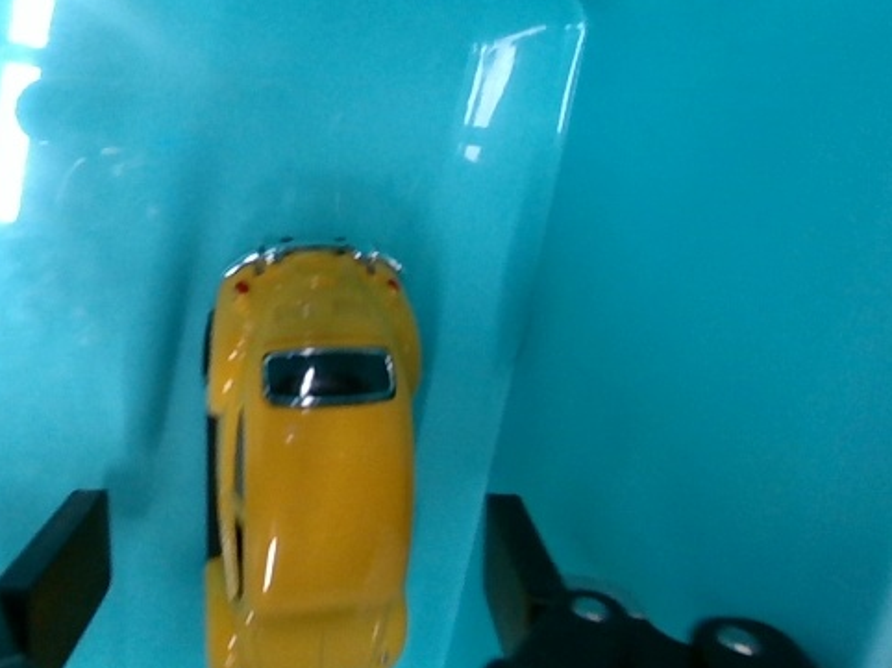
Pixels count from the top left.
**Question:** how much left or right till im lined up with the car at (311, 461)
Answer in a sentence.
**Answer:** The arm's lateral step to align the jaws with the car at (311, 461) is 0.2 inches right.

